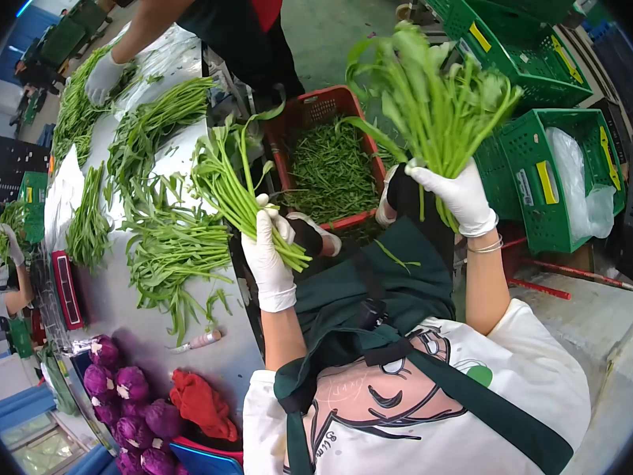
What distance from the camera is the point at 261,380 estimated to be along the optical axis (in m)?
0.32

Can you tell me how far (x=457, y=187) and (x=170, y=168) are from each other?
0.54 metres

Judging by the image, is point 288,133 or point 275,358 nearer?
point 275,358

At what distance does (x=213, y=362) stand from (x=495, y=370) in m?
0.53

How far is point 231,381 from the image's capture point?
0.45 m

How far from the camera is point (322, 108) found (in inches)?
42.17

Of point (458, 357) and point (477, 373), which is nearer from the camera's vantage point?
point (477, 373)

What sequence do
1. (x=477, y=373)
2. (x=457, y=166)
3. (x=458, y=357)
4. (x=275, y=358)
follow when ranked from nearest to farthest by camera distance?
(x=477, y=373) < (x=458, y=357) < (x=457, y=166) < (x=275, y=358)

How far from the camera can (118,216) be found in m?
0.49

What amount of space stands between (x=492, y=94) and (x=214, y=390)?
73.6cm

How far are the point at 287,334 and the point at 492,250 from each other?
311 millimetres

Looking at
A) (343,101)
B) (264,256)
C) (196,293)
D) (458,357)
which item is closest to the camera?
(458,357)

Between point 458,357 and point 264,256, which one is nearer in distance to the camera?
point 458,357

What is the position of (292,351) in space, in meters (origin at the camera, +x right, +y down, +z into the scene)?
(-0.036, 0.171, 0.338)

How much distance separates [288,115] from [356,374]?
43.52 inches

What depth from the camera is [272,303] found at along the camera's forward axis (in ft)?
1.01

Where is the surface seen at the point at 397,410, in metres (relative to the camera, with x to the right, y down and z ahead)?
(0.079, 0.167, 0.182)

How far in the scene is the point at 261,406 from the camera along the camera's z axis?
27.8cm

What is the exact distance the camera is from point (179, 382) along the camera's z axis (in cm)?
43.6

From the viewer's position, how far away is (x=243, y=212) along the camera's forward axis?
0.995ft

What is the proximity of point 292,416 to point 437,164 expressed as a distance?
1.128ft

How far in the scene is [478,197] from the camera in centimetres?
23.6

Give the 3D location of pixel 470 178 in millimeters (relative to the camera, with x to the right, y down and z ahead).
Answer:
(178, -69, 234)
